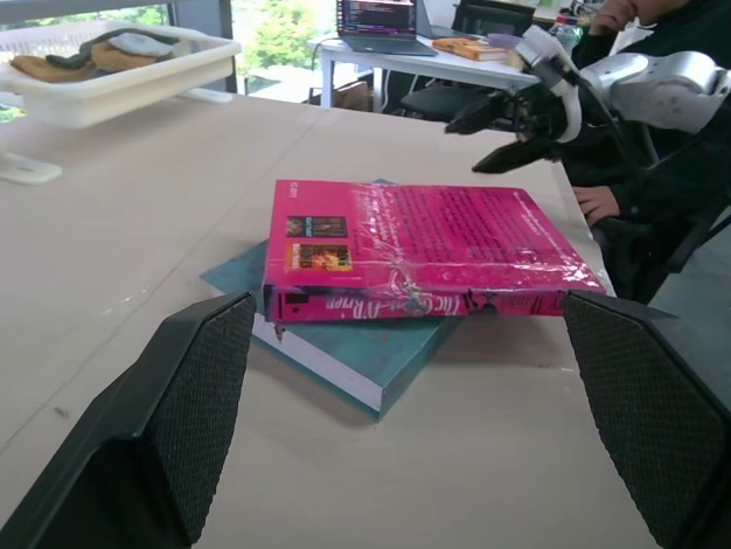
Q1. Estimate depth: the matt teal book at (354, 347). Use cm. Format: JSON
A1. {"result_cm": 27.5}

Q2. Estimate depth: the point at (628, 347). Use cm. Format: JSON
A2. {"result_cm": 7.8}

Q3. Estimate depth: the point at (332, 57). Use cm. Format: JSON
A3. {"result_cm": 122.1}

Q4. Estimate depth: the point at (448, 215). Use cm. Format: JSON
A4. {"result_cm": 37.4}

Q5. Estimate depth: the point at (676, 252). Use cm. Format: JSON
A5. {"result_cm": 87.1}

